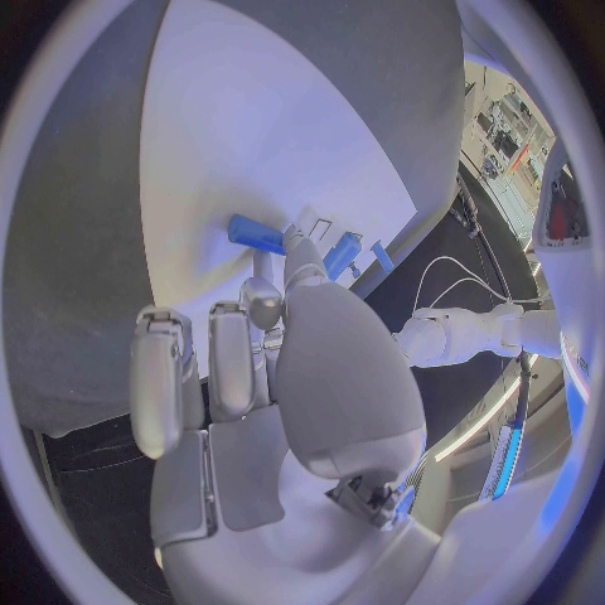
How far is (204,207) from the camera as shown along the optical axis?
0.081 meters

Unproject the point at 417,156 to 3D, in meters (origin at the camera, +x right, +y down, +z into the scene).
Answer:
(0.145, -0.138, 0.143)

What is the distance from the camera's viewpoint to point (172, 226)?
7.6cm

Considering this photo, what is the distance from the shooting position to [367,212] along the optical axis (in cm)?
17.6

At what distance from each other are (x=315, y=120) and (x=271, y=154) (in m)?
0.030

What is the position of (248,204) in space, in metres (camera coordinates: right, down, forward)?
(-0.029, -0.048, 0.097)

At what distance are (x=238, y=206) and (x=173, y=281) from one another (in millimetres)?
64

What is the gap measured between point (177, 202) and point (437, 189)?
424 millimetres

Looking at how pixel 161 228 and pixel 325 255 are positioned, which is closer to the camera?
pixel 161 228

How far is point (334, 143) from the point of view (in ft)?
0.299

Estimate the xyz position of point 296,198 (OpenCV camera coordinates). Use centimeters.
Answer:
(0.1, -5.9, 11.4)

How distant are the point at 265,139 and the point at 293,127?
1.6cm

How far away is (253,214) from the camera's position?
0.343 feet

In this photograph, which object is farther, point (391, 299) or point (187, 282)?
point (391, 299)

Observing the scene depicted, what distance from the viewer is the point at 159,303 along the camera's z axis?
0.350 feet

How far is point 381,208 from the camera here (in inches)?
7.35

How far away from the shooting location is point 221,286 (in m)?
0.140

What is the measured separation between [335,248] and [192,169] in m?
0.130

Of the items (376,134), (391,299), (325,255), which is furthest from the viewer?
(391,299)

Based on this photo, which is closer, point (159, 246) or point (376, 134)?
point (159, 246)

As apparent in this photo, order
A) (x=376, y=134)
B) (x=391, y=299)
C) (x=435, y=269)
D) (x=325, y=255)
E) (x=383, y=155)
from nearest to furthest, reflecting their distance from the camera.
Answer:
(x=376, y=134)
(x=383, y=155)
(x=325, y=255)
(x=435, y=269)
(x=391, y=299)

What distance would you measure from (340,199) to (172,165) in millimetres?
129

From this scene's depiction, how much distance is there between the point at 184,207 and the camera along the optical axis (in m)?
0.073
